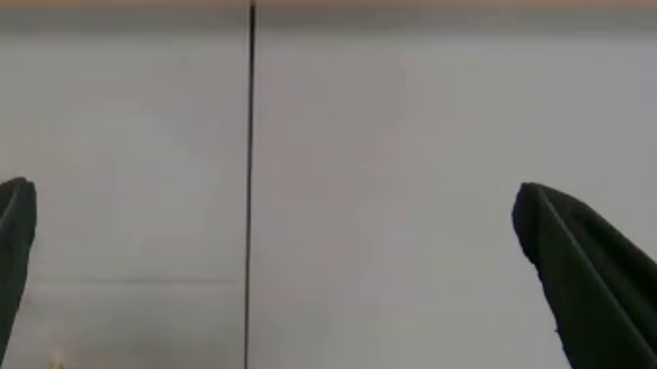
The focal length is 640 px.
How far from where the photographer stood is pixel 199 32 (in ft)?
1.103

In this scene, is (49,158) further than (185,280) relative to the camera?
No

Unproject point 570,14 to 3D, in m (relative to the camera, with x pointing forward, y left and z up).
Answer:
(0.354, -0.123, 0.088)

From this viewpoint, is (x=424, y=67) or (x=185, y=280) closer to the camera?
(x=424, y=67)

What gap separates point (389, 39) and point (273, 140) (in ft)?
0.327

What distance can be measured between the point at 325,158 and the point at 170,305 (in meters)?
0.217

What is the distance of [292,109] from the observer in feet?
1.283

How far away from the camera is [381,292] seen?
0.546 meters

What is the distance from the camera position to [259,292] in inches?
21.11

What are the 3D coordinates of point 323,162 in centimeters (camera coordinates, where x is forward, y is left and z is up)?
(43.2, 0.5, 1.5)

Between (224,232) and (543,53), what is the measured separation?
247 millimetres

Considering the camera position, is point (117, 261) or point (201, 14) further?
point (117, 261)

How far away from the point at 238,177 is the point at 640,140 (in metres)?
0.259

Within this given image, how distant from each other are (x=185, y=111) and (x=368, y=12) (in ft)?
0.402

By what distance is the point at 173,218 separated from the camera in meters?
0.458

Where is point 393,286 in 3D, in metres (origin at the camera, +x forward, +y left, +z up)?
(0.541, -0.052, -0.086)

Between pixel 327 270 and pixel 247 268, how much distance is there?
0.065m

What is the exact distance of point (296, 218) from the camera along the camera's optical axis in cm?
47.3

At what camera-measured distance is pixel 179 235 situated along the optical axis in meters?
0.475

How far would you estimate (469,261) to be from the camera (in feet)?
1.734

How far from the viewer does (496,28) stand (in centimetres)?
35.5
